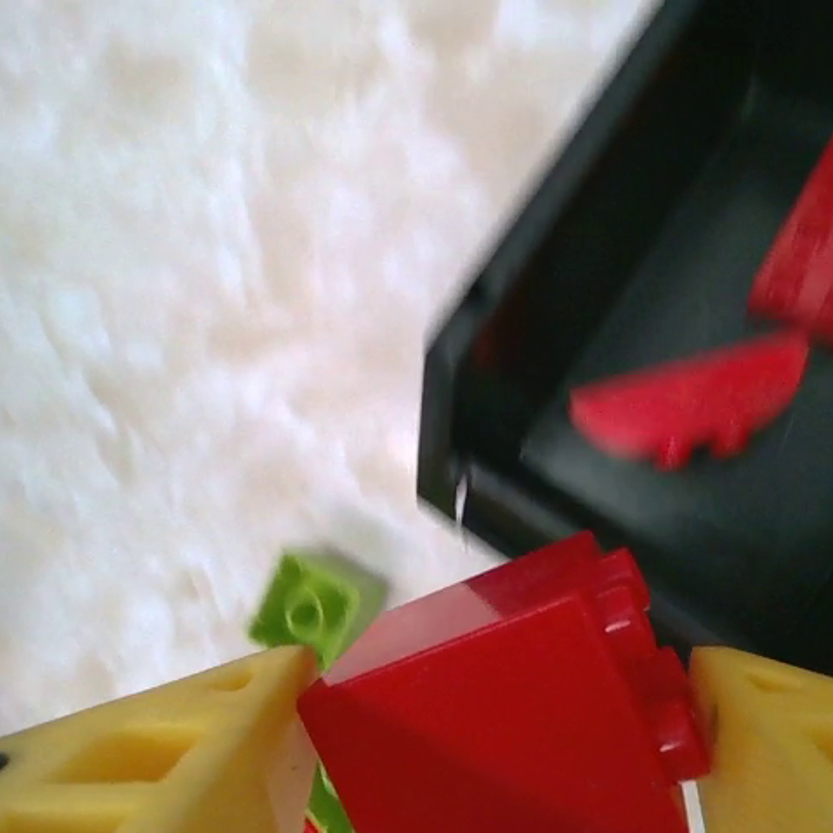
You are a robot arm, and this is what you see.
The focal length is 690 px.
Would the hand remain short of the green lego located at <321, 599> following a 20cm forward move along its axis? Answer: no
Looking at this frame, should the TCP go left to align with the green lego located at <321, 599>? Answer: yes
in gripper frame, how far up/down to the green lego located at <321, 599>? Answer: 7.3cm down
